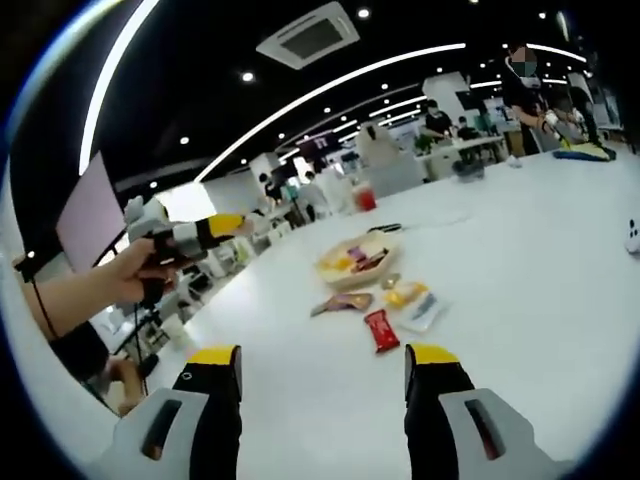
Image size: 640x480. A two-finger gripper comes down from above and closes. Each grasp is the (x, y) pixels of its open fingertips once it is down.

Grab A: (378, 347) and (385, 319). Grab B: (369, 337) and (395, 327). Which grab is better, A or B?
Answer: B

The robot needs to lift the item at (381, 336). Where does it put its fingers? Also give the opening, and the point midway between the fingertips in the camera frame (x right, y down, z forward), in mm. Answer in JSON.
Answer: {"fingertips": [[365, 337], [397, 323]], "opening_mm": 48, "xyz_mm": [80, 114, 271]}

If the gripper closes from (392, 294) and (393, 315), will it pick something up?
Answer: Yes

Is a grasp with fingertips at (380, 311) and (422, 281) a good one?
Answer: Yes

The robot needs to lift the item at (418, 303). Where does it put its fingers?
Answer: [[381, 305], [433, 283]]

